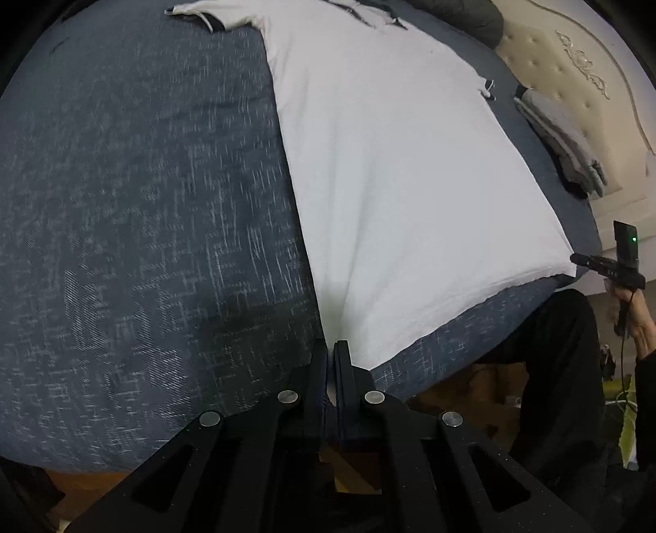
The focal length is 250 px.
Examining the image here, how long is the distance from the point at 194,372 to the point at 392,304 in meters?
0.146

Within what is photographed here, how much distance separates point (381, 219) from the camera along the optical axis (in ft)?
0.651

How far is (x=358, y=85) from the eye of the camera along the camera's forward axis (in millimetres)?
243

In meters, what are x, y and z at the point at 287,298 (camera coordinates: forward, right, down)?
(0.168, -0.027, 0.013)

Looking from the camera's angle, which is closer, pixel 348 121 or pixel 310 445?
pixel 310 445

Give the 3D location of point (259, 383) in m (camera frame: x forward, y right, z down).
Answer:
(0.149, -0.044, 0.067)

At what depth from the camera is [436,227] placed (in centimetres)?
21.5

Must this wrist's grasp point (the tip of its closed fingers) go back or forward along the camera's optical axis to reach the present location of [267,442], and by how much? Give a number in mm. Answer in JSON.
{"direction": "back", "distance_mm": 71}

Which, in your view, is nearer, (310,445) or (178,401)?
(310,445)

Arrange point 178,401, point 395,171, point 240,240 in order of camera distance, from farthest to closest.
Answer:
point 395,171
point 240,240
point 178,401

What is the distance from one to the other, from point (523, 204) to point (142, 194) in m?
0.461

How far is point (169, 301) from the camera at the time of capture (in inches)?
5.36

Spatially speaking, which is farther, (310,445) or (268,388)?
(268,388)

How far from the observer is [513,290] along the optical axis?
26.5 cm

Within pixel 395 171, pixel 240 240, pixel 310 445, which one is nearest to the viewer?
pixel 310 445

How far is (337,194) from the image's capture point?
0.193 m

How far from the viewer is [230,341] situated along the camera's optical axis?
148 millimetres

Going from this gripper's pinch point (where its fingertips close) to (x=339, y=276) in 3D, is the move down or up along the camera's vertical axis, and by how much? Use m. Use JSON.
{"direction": "up", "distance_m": 0.037}

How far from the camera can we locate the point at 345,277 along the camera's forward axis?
17.6cm

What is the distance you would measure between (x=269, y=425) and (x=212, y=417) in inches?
0.76

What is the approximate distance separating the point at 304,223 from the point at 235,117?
121mm

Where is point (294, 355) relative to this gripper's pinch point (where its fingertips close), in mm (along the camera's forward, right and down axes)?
(30, -22, 15)

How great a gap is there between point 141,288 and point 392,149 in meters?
0.248

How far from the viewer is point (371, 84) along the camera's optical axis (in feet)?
0.821

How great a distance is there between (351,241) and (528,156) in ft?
1.728

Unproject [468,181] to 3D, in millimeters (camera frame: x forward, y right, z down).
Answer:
(251, 168, -116)

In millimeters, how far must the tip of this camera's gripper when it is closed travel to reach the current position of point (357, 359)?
43
